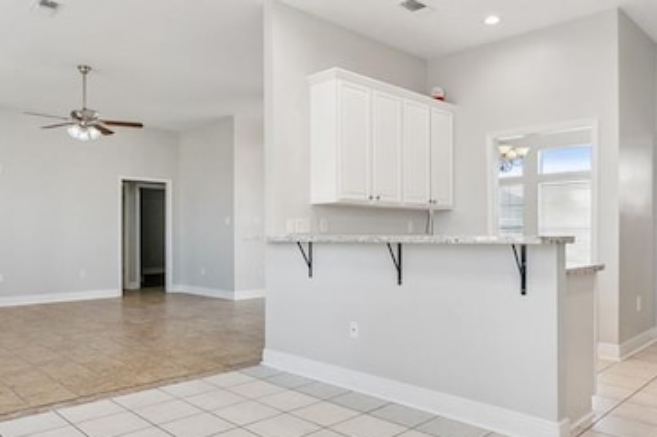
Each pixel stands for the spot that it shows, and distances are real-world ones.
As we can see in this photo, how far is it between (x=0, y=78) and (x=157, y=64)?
82.7 inches

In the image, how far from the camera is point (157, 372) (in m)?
3.92

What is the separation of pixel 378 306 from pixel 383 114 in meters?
1.95

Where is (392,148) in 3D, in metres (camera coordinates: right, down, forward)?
(0.58, -0.63, 4.79)

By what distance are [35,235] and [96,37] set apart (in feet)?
13.8

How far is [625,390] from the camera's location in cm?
364

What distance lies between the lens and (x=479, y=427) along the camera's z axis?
293 centimetres

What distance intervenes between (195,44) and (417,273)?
3453mm

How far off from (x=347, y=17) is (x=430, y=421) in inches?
132

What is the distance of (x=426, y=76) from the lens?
5807mm

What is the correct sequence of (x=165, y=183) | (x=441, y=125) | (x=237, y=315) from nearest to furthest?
(x=441, y=125)
(x=237, y=315)
(x=165, y=183)

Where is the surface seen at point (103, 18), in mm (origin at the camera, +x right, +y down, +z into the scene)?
(-1992, -1753, 4536)

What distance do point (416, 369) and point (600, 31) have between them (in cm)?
341

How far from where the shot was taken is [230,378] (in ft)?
12.6

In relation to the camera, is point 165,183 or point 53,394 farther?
point 165,183

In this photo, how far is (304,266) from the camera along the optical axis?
398 centimetres

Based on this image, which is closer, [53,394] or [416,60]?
[53,394]

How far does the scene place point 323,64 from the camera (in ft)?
15.1

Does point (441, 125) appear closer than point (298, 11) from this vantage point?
No

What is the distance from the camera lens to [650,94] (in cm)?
530

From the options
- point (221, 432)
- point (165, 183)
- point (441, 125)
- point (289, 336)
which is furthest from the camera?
point (165, 183)

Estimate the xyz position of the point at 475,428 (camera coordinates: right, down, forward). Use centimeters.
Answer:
(82, 119, 291)

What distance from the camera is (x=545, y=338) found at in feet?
8.92
